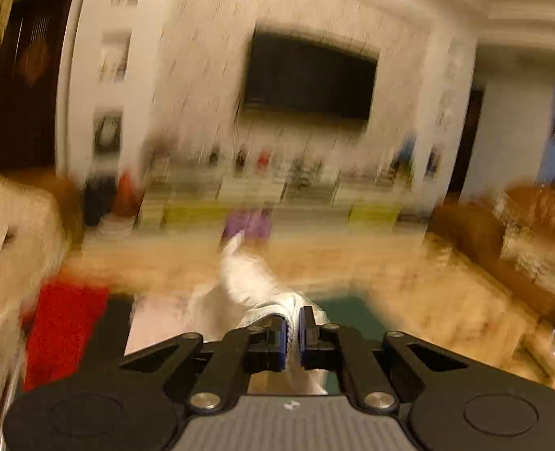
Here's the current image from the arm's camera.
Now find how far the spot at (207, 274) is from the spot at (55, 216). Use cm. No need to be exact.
Roughly 89 centimetres.
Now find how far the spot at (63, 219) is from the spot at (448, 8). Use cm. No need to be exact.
Roughly 367 centimetres.
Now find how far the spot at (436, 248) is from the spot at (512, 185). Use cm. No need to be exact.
Roughly 147 centimetres.
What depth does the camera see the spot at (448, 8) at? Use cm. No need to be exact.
Depth: 205 centimetres.
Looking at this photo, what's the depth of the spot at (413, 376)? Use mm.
Estimated at 61 millimetres.
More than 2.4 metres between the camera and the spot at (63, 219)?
no
